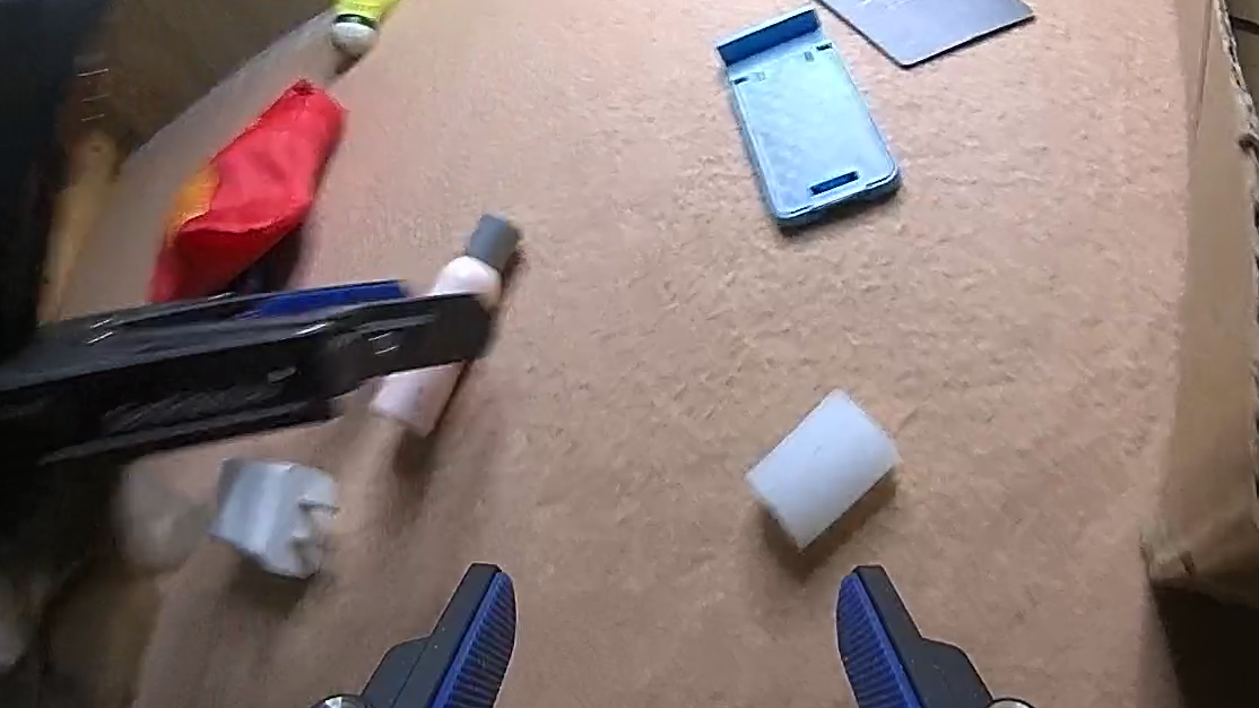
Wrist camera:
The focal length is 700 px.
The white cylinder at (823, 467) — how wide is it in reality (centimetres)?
2.0 centimetres

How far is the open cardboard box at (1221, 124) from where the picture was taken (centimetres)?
8.9 centimetres

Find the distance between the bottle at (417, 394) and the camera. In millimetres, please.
193 millimetres

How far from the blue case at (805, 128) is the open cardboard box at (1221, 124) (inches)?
4.6 inches

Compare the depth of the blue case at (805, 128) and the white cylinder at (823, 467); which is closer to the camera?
the white cylinder

